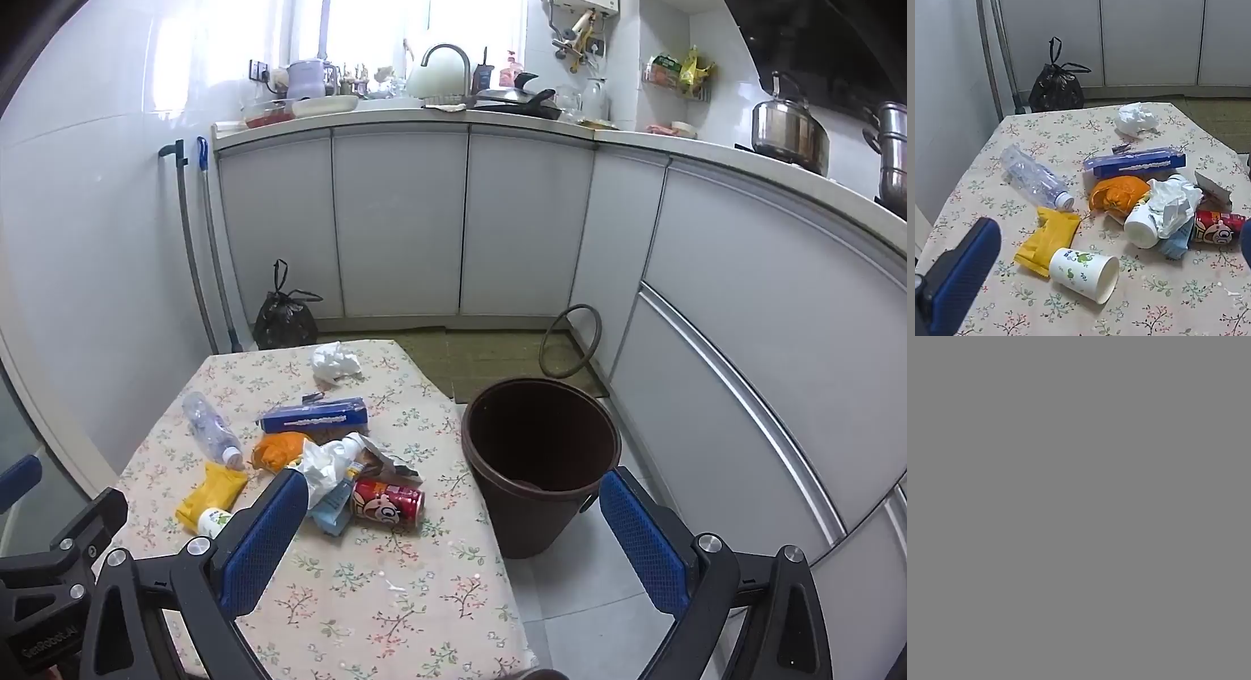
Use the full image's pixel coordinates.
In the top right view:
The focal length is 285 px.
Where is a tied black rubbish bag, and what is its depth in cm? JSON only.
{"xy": [1057, 85], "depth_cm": 98.3}
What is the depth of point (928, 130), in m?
0.58
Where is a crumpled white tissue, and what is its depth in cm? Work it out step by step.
Location: (1137, 119)
Endpoints: (1116, 128), (1151, 111)
Size in the image = √((1151 - 1116)² + (128 - 111)²) = 39 px
True size ≈ 8.6 cm
Depth = focal length × true size / size in the image = 285 × 8.6 / 39 = 62.8 cm
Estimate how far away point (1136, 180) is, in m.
0.46
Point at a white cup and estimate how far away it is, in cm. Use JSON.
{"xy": [1141, 228], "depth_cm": 37.9}
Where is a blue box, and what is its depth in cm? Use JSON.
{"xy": [1134, 163], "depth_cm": 48.1}
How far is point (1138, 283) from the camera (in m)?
0.38
